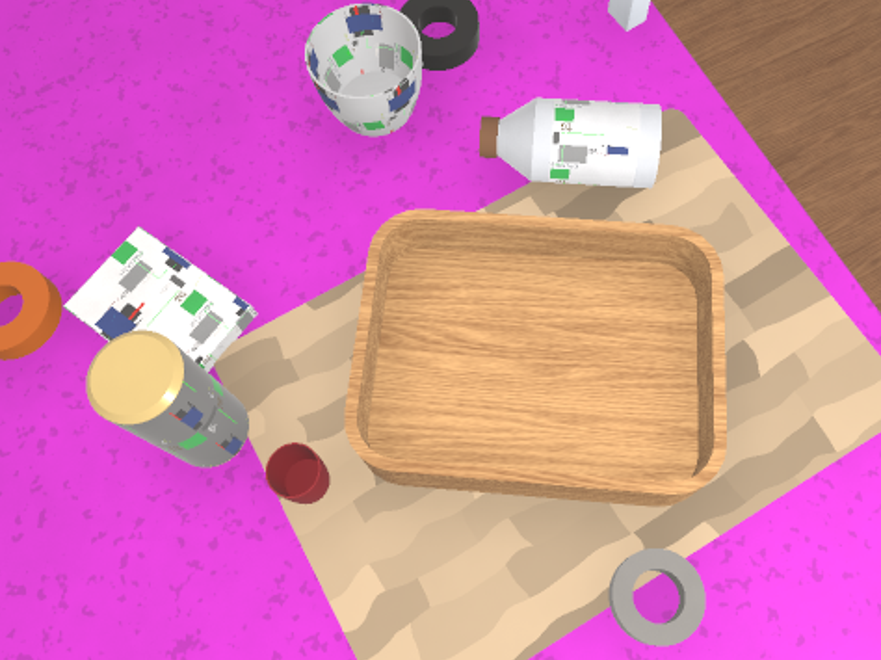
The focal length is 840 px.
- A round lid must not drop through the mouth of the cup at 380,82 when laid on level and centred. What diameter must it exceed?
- 8.1 centimeters
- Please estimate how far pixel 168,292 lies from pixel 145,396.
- 16.8 centimeters
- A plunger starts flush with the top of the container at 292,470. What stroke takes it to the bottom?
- 3.9 centimeters
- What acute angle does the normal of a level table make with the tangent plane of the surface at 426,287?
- 90°
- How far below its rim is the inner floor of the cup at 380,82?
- 6.5 centimeters
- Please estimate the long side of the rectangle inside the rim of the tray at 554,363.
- 22.0 centimeters
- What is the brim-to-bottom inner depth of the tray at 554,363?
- 4.6 centimeters
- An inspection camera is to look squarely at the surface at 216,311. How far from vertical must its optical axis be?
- 0°
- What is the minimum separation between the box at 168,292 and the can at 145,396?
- 0.5 centimeters
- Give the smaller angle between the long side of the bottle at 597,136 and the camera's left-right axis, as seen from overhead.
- 6°
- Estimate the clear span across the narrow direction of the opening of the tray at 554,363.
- 16.4 centimeters
